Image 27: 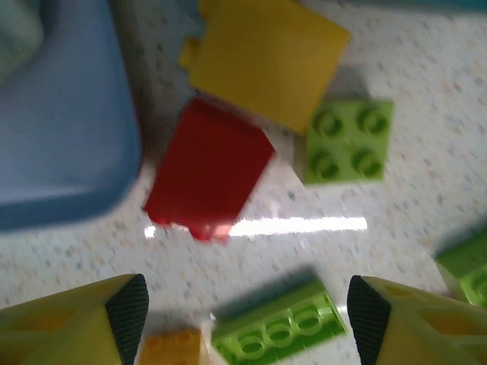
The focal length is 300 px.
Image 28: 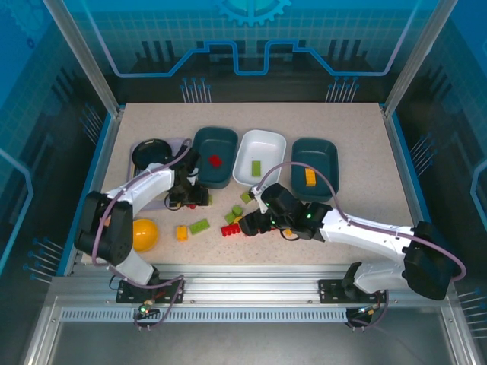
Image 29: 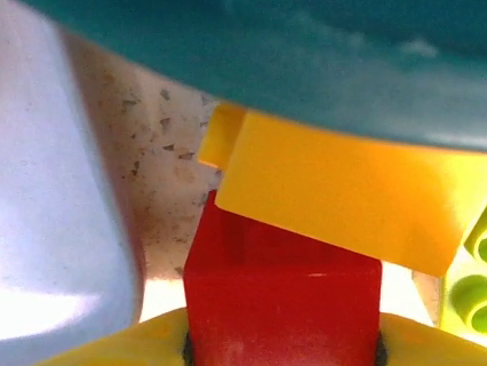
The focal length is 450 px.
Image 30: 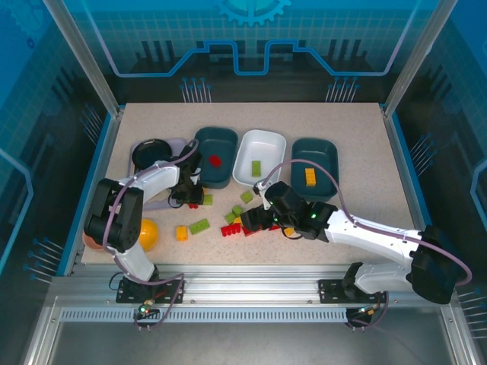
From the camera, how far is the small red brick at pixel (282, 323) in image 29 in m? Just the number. 0.072
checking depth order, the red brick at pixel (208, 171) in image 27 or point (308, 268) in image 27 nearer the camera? red brick at pixel (208, 171) in image 27
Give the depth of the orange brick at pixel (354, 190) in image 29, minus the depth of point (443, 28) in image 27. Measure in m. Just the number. -0.050
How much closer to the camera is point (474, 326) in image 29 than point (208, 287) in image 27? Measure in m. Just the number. 0.067
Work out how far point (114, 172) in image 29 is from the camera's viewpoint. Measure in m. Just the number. 0.096
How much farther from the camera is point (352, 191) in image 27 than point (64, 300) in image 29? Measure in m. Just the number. 0.028
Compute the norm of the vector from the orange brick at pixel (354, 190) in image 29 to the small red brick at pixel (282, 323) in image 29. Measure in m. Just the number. 0.025
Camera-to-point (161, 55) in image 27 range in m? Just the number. 0.109
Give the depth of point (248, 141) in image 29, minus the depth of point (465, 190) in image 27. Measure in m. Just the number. -0.079
